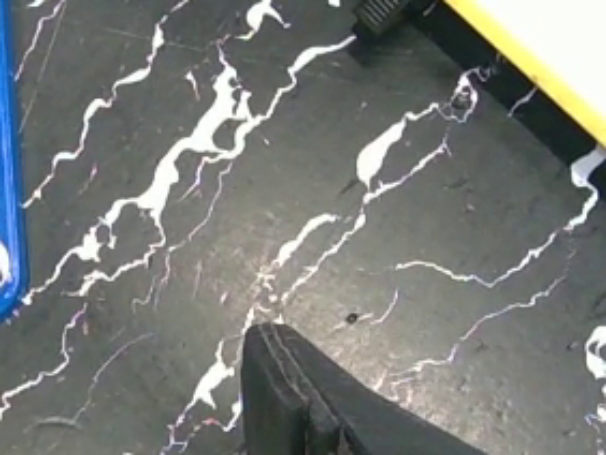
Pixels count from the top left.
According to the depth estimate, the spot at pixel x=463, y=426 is 29 cm from the camera.
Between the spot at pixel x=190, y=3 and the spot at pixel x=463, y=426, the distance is 18 cm.
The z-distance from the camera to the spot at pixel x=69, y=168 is 31 cm.
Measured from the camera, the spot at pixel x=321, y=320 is 30 cm away.
